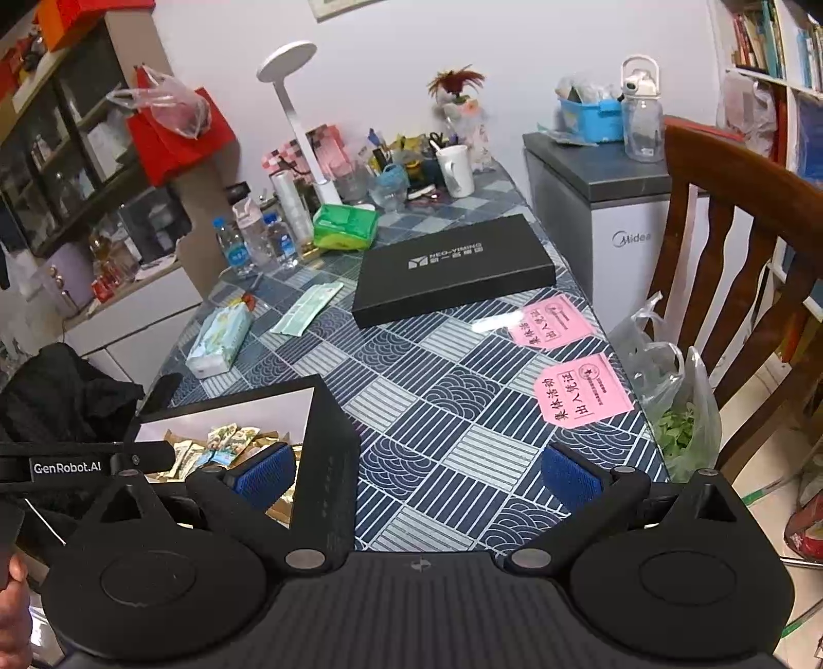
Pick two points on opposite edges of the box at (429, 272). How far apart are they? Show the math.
True size ~ 31.3 cm
Opposite edges: (356, 289), (543, 247)
Size in pixels = sqrt((543 - 356)**2 + (289 - 247)**2) = 192 px
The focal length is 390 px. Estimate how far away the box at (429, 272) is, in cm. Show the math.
Depth = focal length * true size / size in pixels = 390 * 31.3 / 192 = 63.6 cm
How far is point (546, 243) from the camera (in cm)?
65.7
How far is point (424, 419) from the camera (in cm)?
45.0
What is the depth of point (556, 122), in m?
1.034
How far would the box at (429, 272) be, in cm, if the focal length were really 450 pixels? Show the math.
Depth = focal length * true size / size in pixels = 450 * 31.3 / 192 = 73.4 cm
